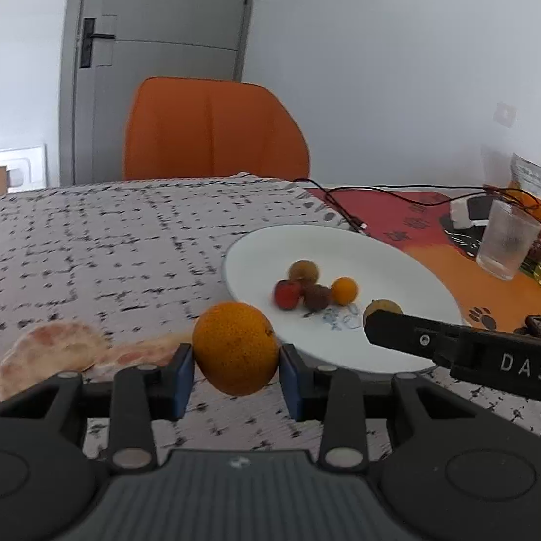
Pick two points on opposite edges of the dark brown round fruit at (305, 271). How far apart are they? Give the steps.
Physical size ≈ 2.7 cm
Edge pixels: (289, 266), (318, 276)
Apparent size = sqrt((318 - 289)^2 + (276 - 266)^2) = 31 px
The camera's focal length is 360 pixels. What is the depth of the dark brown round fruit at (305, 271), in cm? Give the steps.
Distance from the camera = focal length * physical size / apparent size = 360 * 2.7 / 31 = 31.4 cm
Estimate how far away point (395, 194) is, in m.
0.705
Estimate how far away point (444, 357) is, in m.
0.114
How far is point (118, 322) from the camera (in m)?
0.264
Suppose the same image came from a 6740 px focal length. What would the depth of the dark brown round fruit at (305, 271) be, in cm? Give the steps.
Distance from the camera = focal length * physical size / apparent size = 6740 * 2.7 / 31 = 587.0 cm
